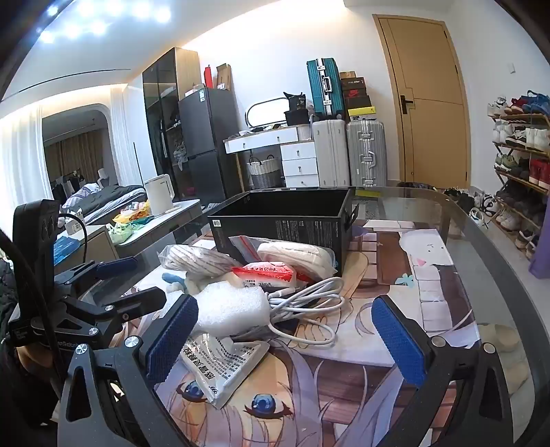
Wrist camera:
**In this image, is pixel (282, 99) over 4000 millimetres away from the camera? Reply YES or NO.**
NO.

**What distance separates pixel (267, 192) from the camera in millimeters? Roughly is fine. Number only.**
351

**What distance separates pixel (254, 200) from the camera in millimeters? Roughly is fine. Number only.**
365

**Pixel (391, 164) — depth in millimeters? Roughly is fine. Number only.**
2034

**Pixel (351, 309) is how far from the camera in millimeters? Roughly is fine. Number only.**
188

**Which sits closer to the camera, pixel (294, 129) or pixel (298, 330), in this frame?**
pixel (298, 330)

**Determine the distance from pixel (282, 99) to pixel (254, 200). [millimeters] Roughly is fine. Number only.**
2220

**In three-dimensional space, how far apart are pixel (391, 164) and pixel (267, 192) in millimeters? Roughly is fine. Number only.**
2206

